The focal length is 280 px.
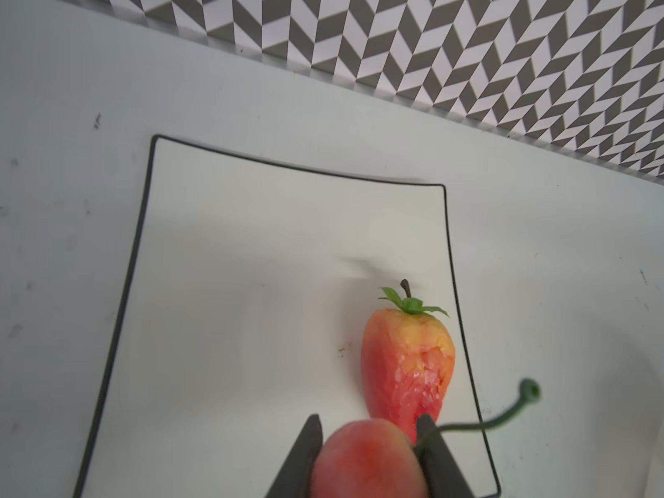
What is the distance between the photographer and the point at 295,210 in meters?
0.234

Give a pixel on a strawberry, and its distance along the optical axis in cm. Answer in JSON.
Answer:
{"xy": [408, 366], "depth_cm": 15.1}

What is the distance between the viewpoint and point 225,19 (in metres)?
0.280

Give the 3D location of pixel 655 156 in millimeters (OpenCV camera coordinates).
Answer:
(483, -132, 384)

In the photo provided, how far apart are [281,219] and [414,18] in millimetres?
224

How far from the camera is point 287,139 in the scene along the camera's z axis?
27.0 cm

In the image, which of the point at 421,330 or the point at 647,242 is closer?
the point at 421,330

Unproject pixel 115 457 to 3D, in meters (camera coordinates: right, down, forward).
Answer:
(-0.112, 0.101, 0.148)

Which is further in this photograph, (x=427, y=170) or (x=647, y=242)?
(x=647, y=242)

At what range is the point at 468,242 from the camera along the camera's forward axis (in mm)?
271

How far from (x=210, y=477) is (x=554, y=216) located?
16.50 inches

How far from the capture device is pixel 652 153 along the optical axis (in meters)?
0.381

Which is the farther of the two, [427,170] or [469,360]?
[427,170]

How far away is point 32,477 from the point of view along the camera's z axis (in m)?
0.140

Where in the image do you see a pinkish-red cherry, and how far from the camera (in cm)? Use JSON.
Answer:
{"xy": [366, 466], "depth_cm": 6.2}

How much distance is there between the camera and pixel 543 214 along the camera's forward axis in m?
0.326

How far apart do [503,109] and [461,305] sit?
0.253 m

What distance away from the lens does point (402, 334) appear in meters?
0.160

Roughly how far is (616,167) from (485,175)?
0.272 metres
